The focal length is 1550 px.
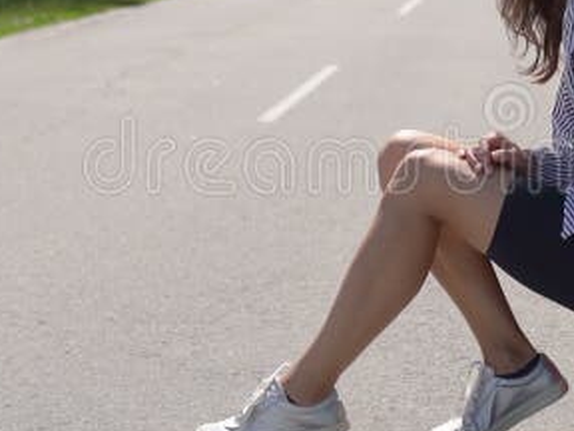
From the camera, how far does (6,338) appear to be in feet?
16.4

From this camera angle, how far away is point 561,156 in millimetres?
3847

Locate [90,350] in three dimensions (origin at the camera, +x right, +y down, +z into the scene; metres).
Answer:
(-0.60, 0.41, 4.83)

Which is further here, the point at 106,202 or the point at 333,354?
the point at 106,202

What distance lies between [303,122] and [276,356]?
497 centimetres

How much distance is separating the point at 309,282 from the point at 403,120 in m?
3.93

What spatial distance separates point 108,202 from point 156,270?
143 centimetres

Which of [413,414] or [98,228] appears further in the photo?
[98,228]

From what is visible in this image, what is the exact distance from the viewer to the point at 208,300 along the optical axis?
214 inches

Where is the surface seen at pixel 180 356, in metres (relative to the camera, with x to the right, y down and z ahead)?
(-0.32, 0.42, 4.74)

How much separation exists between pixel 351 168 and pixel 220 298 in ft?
9.02

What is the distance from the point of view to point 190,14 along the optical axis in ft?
65.0

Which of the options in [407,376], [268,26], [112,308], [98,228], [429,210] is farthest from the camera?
[268,26]

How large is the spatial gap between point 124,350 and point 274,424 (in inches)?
41.9

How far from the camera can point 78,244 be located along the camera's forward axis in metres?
6.37

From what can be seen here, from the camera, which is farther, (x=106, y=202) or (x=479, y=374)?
(x=106, y=202)

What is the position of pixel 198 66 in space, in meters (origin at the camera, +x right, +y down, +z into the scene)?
(-0.75, -1.25, 13.09)

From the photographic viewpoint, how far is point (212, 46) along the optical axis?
14981 millimetres

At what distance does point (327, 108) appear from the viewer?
10.2 m

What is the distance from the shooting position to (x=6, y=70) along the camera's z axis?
13.2 m

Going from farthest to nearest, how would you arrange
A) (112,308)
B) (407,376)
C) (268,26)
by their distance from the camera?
1. (268,26)
2. (112,308)
3. (407,376)

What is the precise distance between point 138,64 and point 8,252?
7287 mm

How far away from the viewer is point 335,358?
3.88 metres
